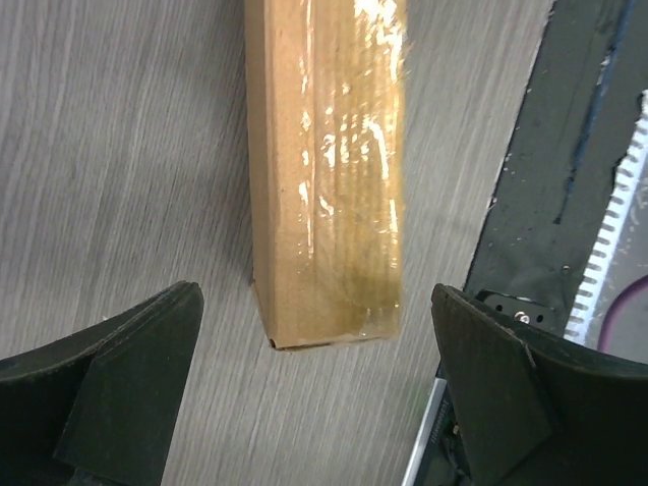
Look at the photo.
- Can you tell if the spot at column 127, row 190 is more than 5 inches away from the camera?
a. Yes b. No
- a
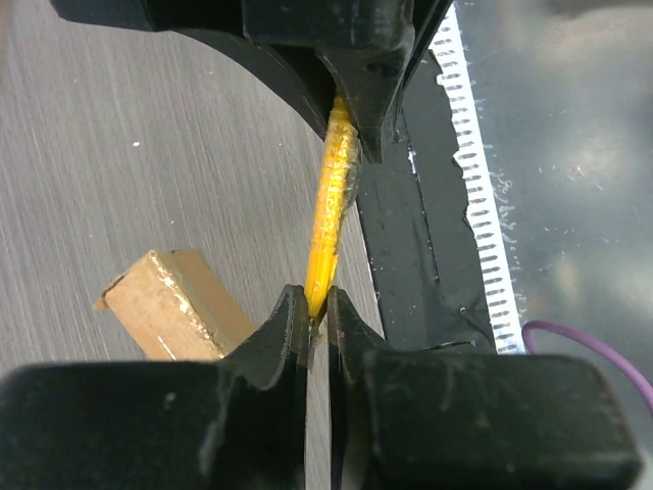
- Can you tell if the spot at column 445, row 116 is more than 20 inches away from the camera?
a. Yes b. No
- b
